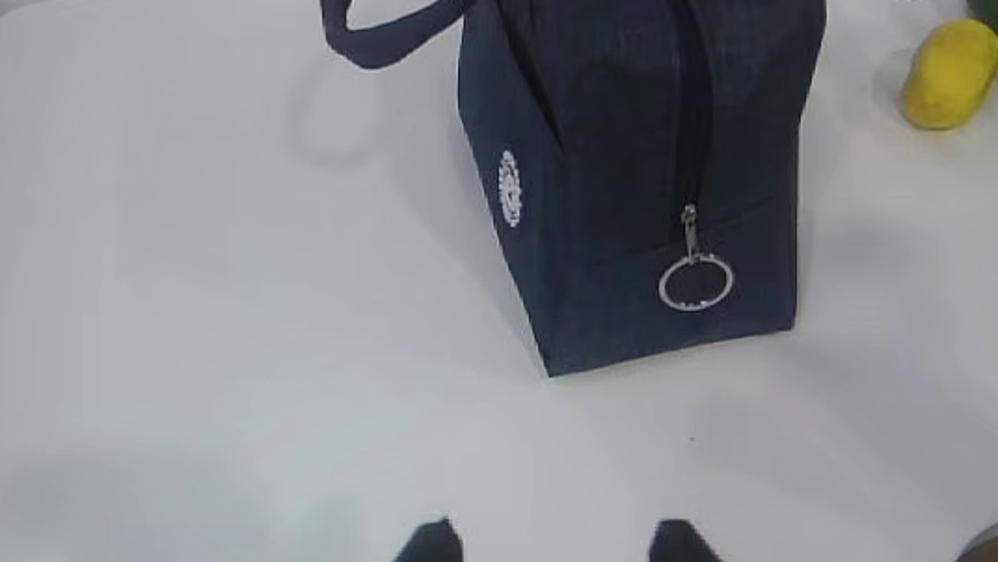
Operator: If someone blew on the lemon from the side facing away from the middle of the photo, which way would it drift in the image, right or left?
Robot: Left
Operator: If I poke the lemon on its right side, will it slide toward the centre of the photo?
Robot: Yes
